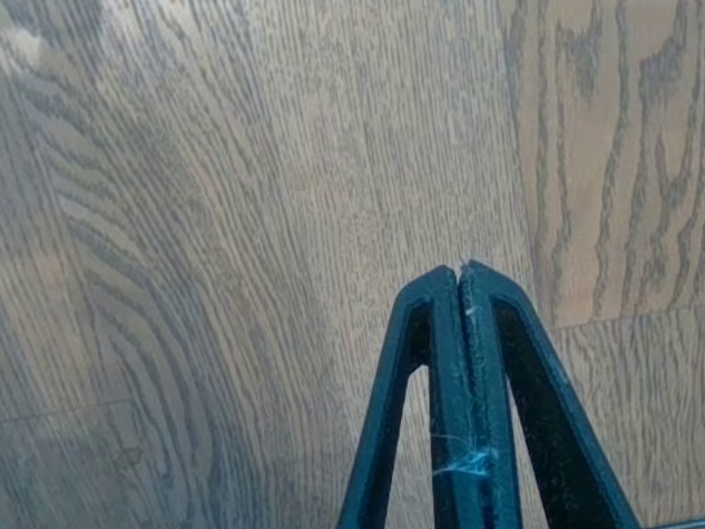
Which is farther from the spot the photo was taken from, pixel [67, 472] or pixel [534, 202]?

The more distant is pixel [67, 472].

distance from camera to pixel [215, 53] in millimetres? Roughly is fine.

Close to 439 mm.

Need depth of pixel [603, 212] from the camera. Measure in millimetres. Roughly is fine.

Close to 453 mm.

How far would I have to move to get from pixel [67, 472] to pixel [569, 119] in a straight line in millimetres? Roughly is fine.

Straight line: 375 mm.

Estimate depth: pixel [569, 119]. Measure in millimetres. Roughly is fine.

It's 438 mm away.

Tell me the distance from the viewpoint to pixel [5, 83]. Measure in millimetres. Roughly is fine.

451 mm.

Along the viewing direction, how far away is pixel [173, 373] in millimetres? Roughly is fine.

I'd say 504 mm.

